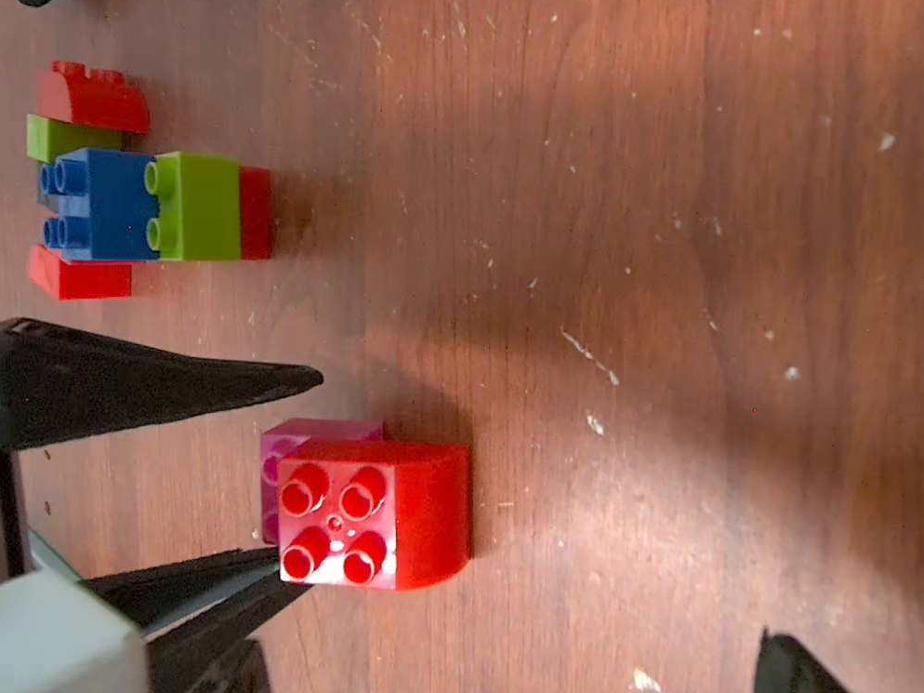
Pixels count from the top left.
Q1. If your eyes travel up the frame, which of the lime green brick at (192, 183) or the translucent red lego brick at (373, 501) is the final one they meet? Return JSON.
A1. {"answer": "the lime green brick"}

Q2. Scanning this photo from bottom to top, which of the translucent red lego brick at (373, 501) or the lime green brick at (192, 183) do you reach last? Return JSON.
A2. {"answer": "the lime green brick"}

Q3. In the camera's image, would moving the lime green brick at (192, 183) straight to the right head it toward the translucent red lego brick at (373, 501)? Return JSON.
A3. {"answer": "yes"}

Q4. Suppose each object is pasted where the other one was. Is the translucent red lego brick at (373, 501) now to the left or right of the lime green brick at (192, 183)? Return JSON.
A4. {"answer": "left"}

